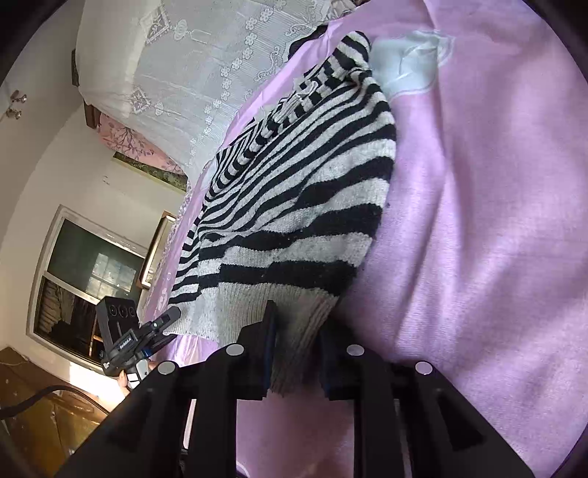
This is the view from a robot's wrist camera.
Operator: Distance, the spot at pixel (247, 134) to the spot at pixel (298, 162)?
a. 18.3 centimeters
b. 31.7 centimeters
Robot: b.
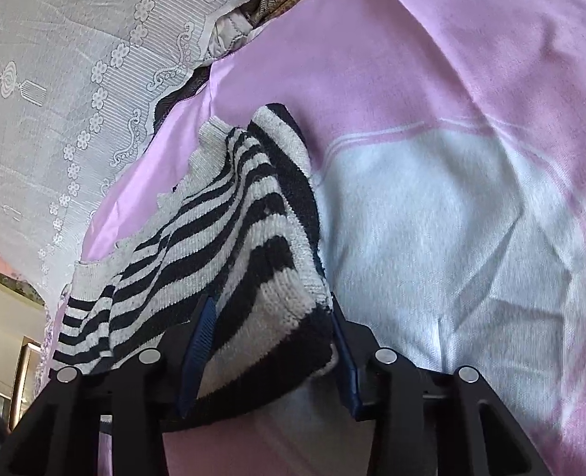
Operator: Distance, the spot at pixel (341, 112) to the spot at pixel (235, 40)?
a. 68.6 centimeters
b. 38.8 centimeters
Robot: b.
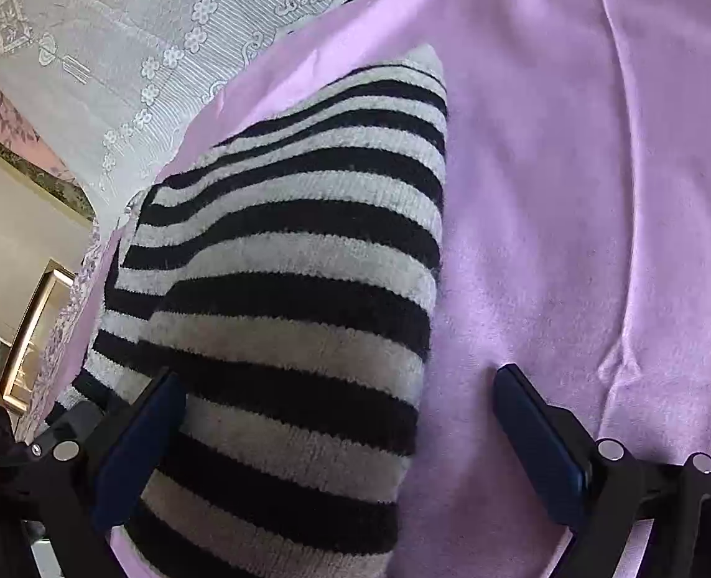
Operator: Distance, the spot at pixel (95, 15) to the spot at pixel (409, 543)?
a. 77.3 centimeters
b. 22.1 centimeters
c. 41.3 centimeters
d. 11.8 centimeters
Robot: a.
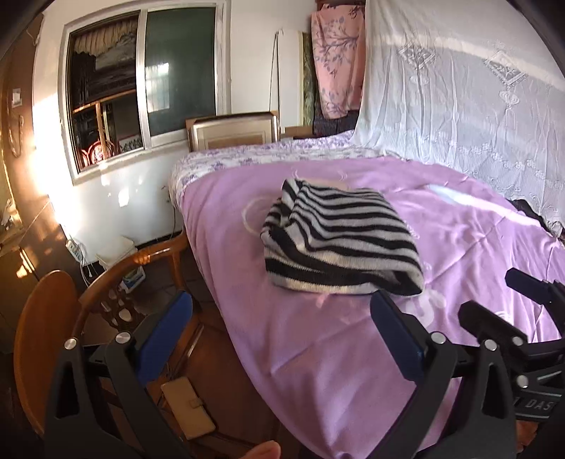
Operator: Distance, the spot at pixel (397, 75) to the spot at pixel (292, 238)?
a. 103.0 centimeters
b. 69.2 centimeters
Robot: a.
